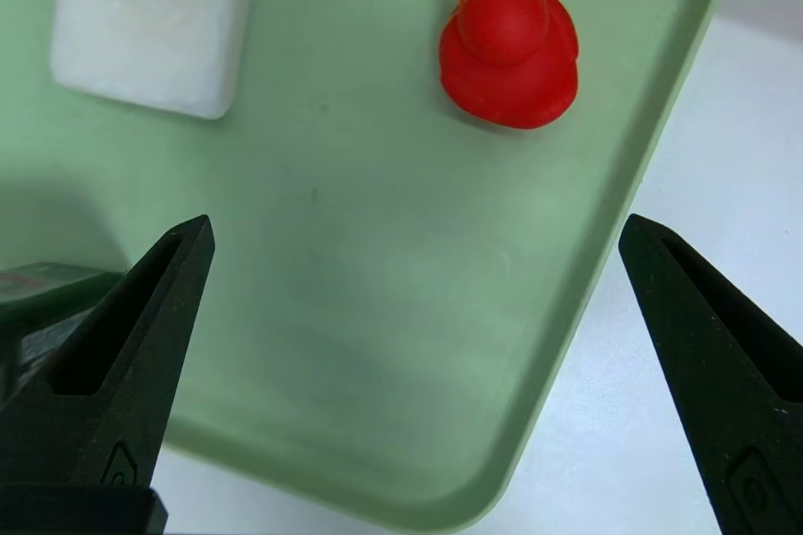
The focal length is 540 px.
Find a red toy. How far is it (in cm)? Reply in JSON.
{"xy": [509, 36], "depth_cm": 15.9}
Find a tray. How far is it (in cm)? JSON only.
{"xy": [417, 222], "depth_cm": 20.8}
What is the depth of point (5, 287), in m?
0.170
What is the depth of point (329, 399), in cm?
21.6
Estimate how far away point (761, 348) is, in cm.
8.9
